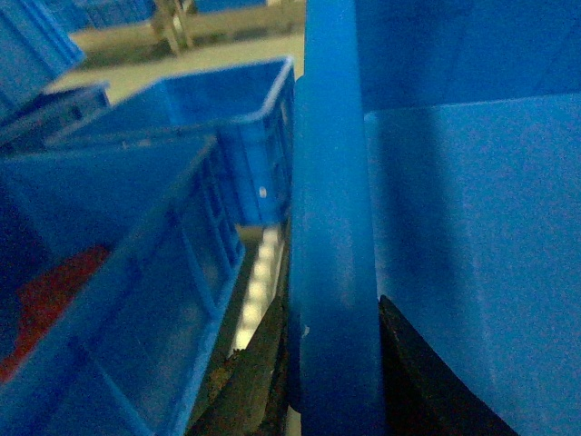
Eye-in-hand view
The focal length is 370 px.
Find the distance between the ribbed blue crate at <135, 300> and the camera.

Estimated at 25.9 cm.

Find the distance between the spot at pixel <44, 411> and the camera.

Estimated at 17.8 cm.

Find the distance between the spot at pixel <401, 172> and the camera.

Estimated at 26.8 cm.

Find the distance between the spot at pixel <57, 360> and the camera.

Estimated at 18.6 cm.

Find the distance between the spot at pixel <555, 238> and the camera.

Estimated at 23.5 cm.

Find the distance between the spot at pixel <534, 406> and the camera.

Estimated at 20.1 cm.

